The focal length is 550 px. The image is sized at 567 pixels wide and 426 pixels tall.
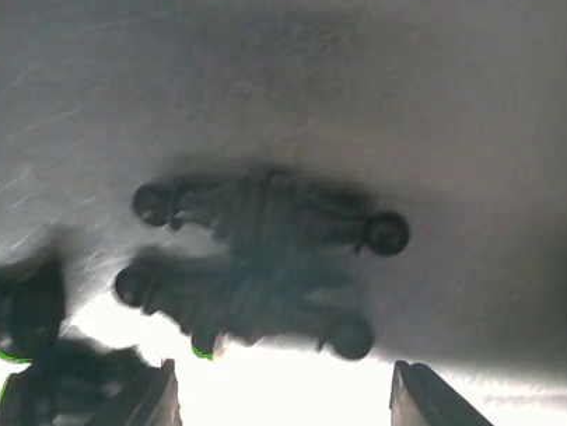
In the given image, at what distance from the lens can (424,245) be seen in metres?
0.104

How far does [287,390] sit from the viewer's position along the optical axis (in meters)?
0.112

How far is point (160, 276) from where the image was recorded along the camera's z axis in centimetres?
10.4

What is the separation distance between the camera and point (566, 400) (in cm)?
11.0

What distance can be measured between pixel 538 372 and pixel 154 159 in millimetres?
85

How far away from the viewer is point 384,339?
0.356ft

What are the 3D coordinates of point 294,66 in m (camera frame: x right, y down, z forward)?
(0.002, -0.026, 0.097)

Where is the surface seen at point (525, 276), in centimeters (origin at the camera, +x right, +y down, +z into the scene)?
(4.6, 1.2, 10.4)

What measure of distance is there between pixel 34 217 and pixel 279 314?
0.170 feet

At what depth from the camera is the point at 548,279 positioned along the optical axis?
0.104 meters

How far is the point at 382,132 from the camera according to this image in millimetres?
99

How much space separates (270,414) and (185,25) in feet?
0.256

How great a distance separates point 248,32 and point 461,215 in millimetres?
51

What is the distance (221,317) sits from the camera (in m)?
0.097

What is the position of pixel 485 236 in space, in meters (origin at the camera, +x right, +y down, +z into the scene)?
(0.037, 0.004, 0.103)

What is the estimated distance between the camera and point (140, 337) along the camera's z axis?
0.363 ft

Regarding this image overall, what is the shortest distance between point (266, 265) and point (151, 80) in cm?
4.0

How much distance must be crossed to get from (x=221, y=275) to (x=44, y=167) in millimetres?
40
